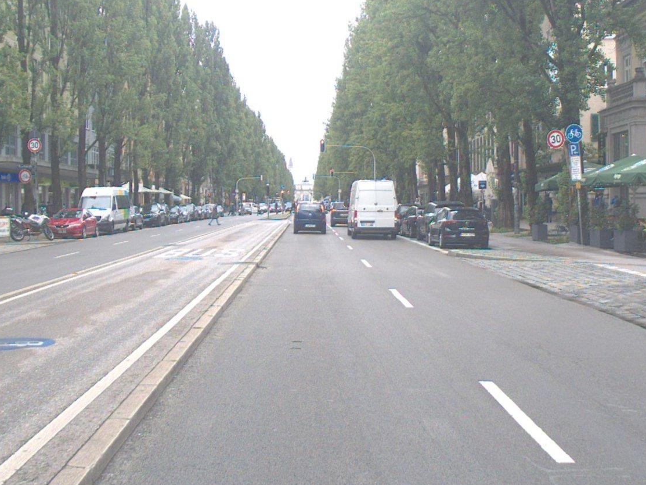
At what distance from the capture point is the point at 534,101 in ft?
113

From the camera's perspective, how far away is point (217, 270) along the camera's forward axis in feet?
65.9

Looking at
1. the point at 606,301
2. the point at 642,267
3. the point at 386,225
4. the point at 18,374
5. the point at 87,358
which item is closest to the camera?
the point at 18,374

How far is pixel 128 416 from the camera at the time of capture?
254 inches

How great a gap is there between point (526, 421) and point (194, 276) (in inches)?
483

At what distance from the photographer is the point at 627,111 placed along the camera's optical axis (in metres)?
42.4

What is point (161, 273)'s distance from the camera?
1892cm

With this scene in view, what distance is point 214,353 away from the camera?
31.8ft

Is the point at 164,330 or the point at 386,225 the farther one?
the point at 386,225

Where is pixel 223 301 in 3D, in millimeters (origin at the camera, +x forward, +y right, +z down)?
(13861, -1471, 818)

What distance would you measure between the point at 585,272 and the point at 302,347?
11.5m

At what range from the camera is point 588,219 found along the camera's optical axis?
30.9 m

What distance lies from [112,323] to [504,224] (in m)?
38.2

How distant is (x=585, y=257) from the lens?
79.5ft

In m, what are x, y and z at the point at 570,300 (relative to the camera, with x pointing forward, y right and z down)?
(15.08, 3.98, 0.89)

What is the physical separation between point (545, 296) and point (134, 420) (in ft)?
35.6

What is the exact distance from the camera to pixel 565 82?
33999mm

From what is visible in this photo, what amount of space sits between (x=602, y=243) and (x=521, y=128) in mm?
8409

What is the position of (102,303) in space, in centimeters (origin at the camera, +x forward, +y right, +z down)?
(1354, -318, 84)

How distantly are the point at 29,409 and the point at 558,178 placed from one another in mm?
30229

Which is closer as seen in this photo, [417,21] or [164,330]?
[164,330]

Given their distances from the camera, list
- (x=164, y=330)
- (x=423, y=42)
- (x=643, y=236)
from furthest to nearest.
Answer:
(x=423, y=42) > (x=643, y=236) > (x=164, y=330)

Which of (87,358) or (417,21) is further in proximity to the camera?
(417,21)
